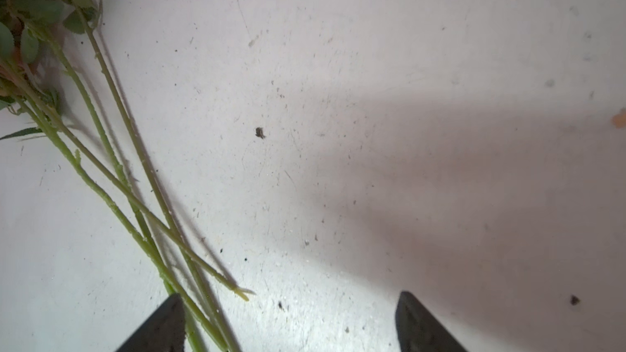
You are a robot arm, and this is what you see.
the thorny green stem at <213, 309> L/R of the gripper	left
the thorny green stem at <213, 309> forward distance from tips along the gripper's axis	0.053 m
